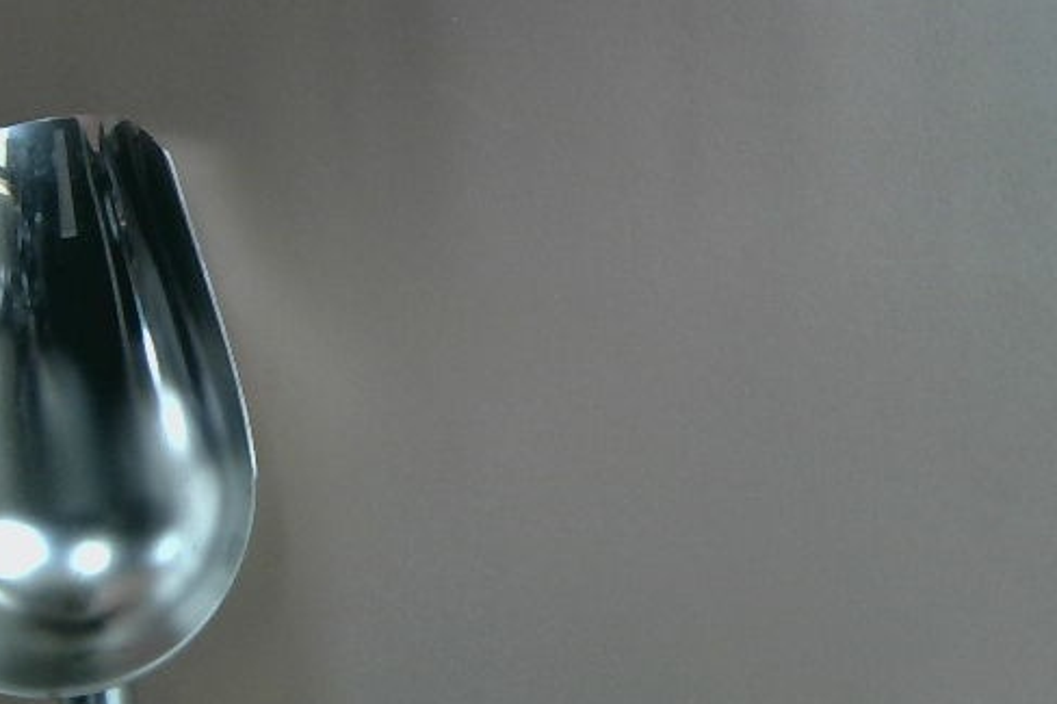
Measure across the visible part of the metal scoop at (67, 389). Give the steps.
Actual span ~ 14.9 cm
Edges: (47, 697), (86, 117)
Span in pixels = sqrt((86 - 47)**2 + (697 - 117)**2) = 581 px
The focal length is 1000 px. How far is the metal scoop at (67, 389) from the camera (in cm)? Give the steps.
Distance = focal length * actual span / span in pixels = 1000 * 14.9 / 581 = 25.6 cm
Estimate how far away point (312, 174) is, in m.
0.287
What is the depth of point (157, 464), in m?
0.264
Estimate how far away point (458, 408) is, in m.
0.296
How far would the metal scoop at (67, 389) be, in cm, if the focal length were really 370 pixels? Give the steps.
Distance = focal length * actual span / span in pixels = 370 * 14.9 / 581 = 9.5 cm
